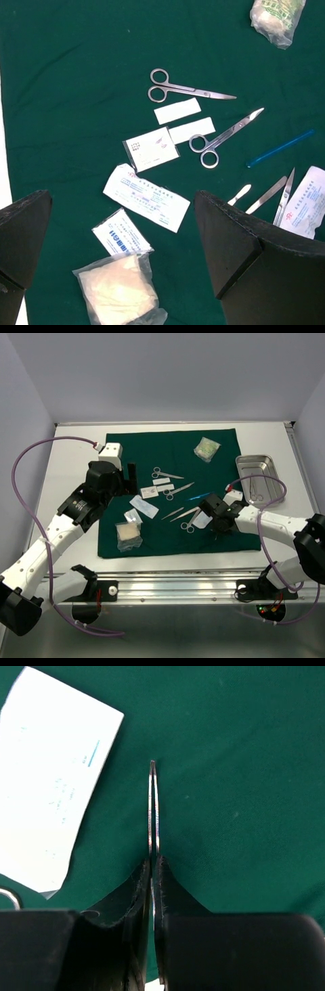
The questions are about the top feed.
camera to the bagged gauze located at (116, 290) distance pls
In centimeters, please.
31cm
